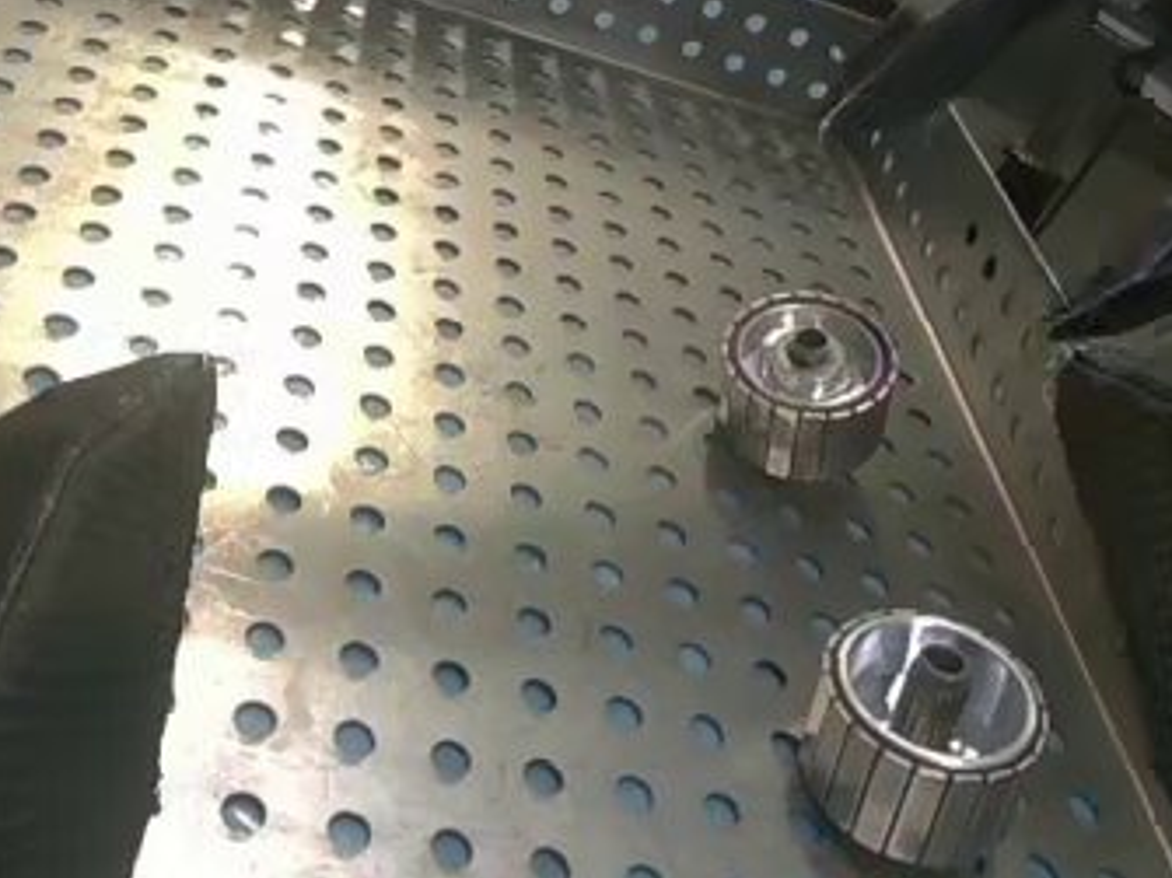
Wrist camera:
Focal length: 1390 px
The physical width of the metal roller at (x=928, y=722) comes out to 3.4 centimeters.
The metal roller at (x=928, y=722) appears at a camera distance of 21.5 centimeters.
